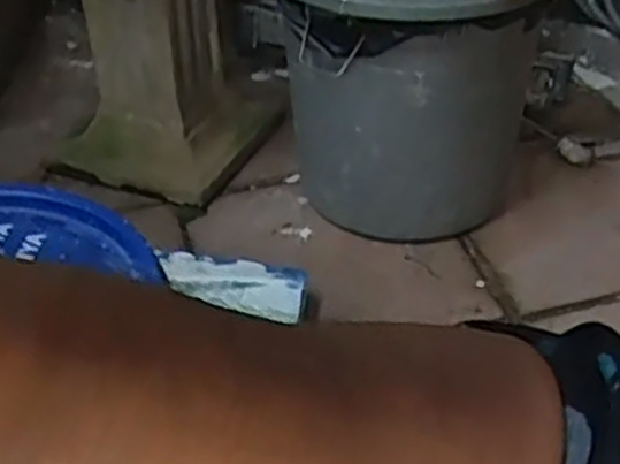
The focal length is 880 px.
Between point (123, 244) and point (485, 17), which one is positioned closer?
point (123, 244)

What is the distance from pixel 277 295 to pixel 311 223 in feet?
0.526

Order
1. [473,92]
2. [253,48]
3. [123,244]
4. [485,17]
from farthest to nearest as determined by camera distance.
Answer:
[253,48] → [473,92] → [485,17] → [123,244]

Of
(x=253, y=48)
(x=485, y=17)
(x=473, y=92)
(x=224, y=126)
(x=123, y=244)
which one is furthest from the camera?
(x=253, y=48)

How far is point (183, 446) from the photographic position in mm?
175

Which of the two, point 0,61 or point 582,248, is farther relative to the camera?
point 0,61

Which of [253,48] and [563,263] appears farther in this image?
[253,48]

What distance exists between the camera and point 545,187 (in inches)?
51.37

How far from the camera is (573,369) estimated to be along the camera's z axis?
0.282 metres

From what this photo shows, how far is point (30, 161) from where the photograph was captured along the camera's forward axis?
1.528 m

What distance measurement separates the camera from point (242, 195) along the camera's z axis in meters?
1.358

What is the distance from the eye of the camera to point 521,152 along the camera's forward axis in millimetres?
1304

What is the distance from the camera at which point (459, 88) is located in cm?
110.9

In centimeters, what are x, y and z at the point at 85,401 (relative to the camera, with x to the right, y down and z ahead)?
(-4.0, 3.0, 15.7)

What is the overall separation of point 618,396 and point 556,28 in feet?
5.103

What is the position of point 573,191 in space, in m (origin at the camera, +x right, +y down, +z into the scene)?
(0.392, -0.060, 1.309)

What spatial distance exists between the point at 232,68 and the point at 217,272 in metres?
0.590

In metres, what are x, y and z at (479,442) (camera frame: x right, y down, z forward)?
(0.046, 0.057, 0.239)

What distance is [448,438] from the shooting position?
0.230 m

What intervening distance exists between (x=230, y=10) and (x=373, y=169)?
1.868 ft

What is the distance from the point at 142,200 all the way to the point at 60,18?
66.1 centimetres

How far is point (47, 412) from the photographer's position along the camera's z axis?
15.3 centimetres

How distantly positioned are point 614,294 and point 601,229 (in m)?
0.117
